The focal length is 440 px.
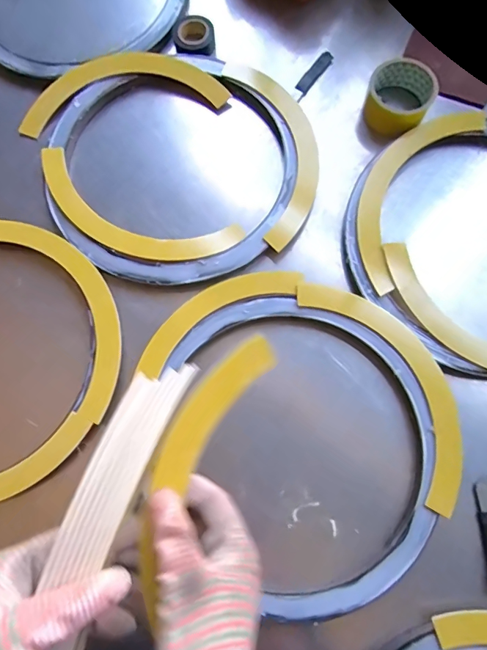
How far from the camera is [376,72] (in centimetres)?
58.4

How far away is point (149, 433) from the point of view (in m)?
0.299

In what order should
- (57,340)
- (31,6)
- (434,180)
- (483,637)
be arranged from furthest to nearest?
(31,6), (434,180), (57,340), (483,637)

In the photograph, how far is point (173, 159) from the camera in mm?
597

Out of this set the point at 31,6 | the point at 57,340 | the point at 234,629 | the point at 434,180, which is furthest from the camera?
the point at 31,6

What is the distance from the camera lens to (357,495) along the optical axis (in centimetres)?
47.6

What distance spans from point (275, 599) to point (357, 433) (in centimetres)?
18.9

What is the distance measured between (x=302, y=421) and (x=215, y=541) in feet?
0.748

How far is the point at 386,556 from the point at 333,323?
9.90 inches

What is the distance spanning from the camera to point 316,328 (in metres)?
0.523

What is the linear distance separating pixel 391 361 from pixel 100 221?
389mm

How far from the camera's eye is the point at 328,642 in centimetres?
45.5

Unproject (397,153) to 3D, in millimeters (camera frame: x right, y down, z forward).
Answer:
(196, -217, 555)

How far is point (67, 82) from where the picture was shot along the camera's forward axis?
60.3 cm

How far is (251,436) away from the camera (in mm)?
497

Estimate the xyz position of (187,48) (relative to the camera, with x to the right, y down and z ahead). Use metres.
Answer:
(-0.081, -0.400, 0.636)

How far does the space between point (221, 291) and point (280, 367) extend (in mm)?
114

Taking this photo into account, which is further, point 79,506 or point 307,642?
point 307,642

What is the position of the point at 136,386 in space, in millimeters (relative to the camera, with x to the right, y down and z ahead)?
(-75, 44, 308)

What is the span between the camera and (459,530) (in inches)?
18.39

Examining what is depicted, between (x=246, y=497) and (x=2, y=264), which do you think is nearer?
(x=246, y=497)

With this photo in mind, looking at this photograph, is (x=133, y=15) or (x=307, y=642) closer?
(x=307, y=642)

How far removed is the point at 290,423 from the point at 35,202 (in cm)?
42.2
